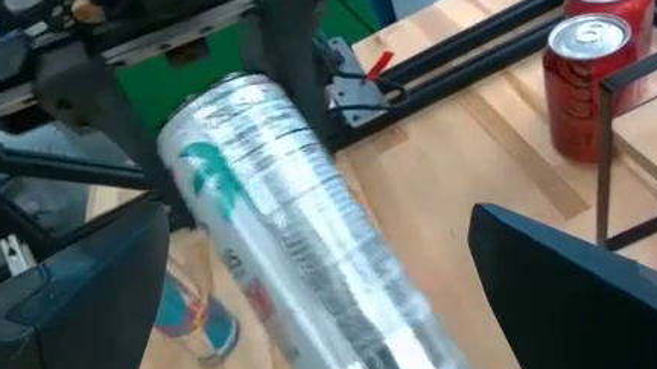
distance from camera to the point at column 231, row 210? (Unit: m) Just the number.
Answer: 0.171
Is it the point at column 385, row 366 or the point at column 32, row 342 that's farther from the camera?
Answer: point at column 385, row 366
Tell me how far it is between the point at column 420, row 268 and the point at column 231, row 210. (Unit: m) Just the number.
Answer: 0.317
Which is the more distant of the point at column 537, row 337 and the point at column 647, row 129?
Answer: point at column 647, row 129
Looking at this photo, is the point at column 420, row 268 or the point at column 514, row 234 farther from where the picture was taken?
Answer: point at column 420, row 268
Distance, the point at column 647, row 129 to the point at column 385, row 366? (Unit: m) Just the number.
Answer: 0.229
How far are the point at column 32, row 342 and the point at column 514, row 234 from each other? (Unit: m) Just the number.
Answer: 0.079
